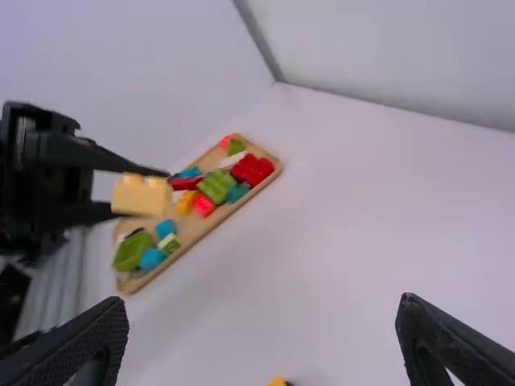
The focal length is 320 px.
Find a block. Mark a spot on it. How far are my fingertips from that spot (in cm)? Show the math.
Where the fingertips would meet: at (260, 312), depth: about 9.5 cm
Block: at (166, 227), depth: about 59.1 cm
Forward = object depth - fingertip depth = 59.1 - 9.5 = 49.6 cm
Right of the fingertips: about -17.2 cm
Down from the fingertips: about 2.2 cm
Straight-line distance = sqrt(forward^2 + right^2 + down^2) = sqrt(49.6^2 + (-17.2)^2 + 2.2^2) = 52.5 cm
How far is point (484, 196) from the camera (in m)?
0.348
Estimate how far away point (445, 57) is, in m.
0.423
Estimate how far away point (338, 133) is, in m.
0.576
